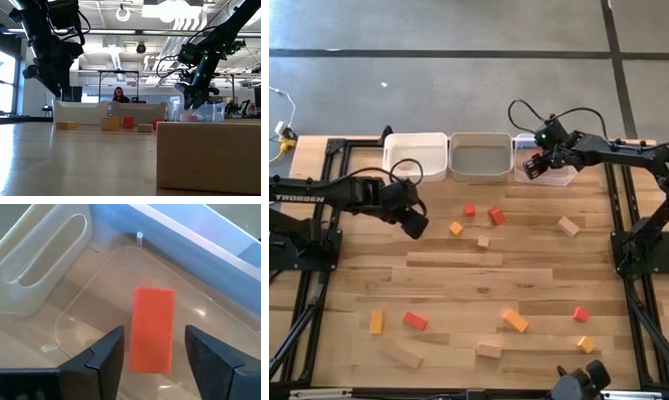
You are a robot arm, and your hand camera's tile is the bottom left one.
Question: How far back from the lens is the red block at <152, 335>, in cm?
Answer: About 10.7 cm

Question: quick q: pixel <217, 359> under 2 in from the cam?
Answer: No

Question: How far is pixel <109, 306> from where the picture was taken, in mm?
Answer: About 163 mm

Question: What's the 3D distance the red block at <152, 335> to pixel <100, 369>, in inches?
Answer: About 2.0 in

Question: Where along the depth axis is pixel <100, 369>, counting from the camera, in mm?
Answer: About 60 mm

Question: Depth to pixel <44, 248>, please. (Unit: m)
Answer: About 0.106 m

